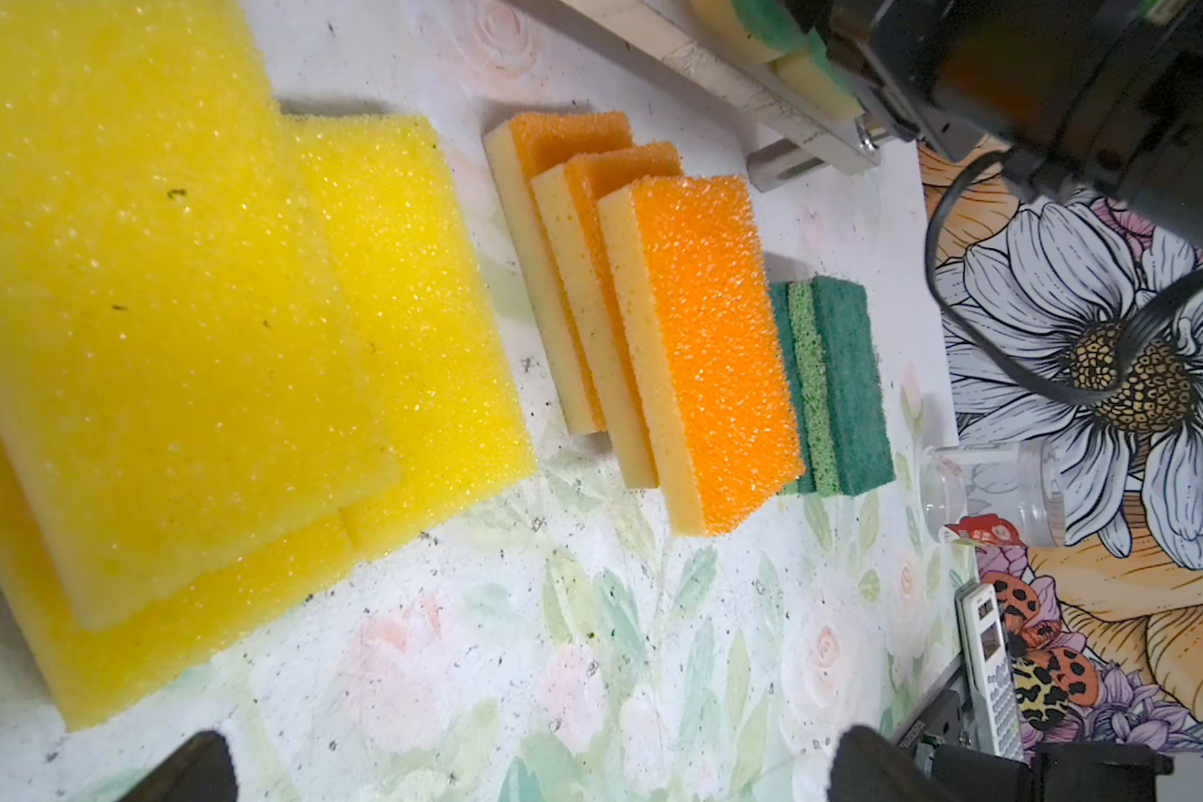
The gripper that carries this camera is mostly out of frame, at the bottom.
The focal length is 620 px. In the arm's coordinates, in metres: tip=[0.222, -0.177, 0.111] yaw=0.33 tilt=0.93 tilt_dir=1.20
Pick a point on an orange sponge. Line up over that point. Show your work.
Orange sponge: at (683, 238)
Where the gripper would land: (287, 673)
Offset right in the picture ≈ 0.099 m
Offset up in the picture ≈ 0.129 m
Picture right, in the arm's axes = (cos(yaw), sin(yaw)) = (cos(0.33), sin(0.33)) = (0.946, 0.324)
Picture up, in the arm's axes = (-sin(yaw), cos(yaw)) = (-0.324, 0.946)
Move = offset right × picture right + offset up × picture up = 0.099 × (0.946, 0.324) + 0.129 × (-0.324, 0.946) = (0.052, 0.154) m
Goal = tip + move = (0.222, -0.177) + (0.052, 0.154) = (0.274, -0.023) m
Length of the move = √(0.052² + 0.154²) = 0.163 m
Lined up to begin with (within 0.02 m)? 0.163 ≥ 0.02, so no
